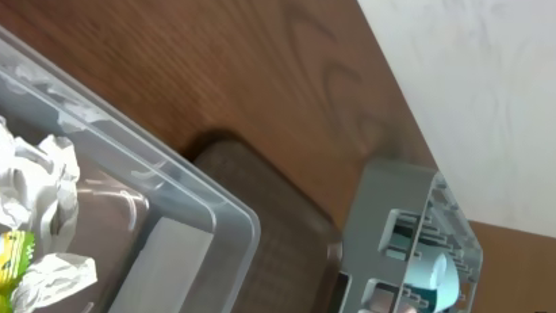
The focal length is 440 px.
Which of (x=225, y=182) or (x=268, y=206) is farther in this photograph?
(x=268, y=206)

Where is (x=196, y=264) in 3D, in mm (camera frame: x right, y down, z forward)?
(-54, 73, 296)

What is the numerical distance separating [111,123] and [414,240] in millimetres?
416

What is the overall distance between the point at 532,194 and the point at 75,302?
84.2cm

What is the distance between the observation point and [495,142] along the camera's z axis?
0.714m

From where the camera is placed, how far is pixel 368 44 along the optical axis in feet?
1.884

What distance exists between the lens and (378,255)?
54.8 centimetres

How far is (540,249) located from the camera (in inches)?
39.31

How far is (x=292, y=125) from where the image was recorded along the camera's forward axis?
1.542ft

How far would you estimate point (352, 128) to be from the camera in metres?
0.574

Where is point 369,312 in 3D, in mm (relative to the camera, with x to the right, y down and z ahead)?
(114, 193, 528)

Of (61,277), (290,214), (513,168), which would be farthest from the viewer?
(513,168)

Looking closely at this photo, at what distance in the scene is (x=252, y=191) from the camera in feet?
1.403

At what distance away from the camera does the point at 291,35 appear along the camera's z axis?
0.448 m

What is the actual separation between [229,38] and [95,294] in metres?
0.224

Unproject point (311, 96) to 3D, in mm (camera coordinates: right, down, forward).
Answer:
(38, -65, 490)

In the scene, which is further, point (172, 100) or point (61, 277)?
point (172, 100)

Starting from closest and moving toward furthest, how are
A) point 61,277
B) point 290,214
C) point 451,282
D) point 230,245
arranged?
1. point 61,277
2. point 230,245
3. point 290,214
4. point 451,282

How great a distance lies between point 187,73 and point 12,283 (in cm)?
19.3

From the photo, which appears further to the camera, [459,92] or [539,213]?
[539,213]

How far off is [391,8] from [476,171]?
45.1cm

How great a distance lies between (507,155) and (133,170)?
2.184ft

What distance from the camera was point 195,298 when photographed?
0.933 ft
